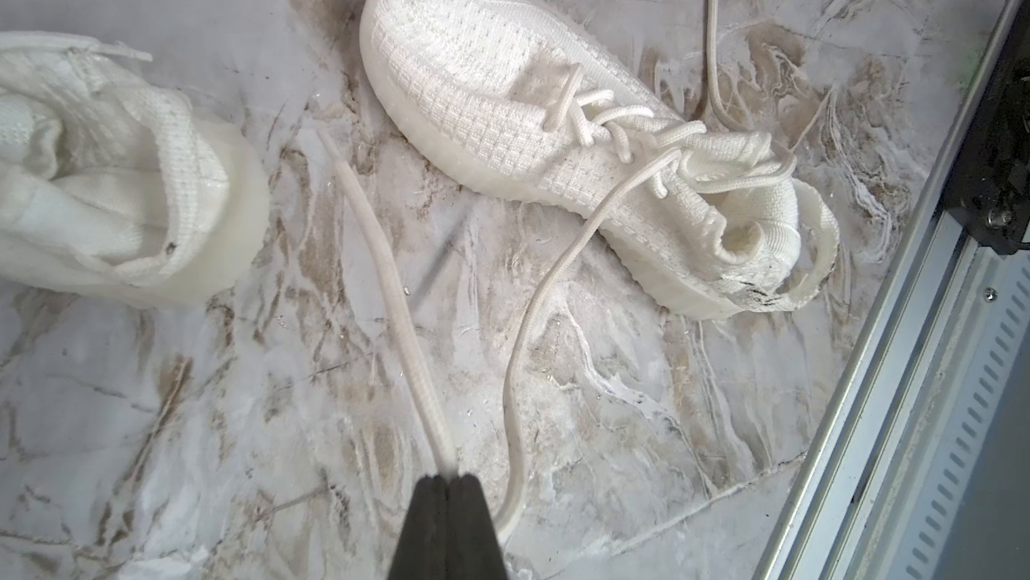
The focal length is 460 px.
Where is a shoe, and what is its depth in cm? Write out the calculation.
Position in the image: (499, 87)
Edge pixels: (362, 12), (820, 281)
Span in the image = √((820 - 362)² + (281 - 12)²) = 531 px
True span ≈ 22.7 cm
Depth = focal length × true span / span in the image = 460 × 22.7 / 531 = 19.7 cm
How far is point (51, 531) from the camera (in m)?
0.182
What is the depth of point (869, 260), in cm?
30.1
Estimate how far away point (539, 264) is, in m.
0.240
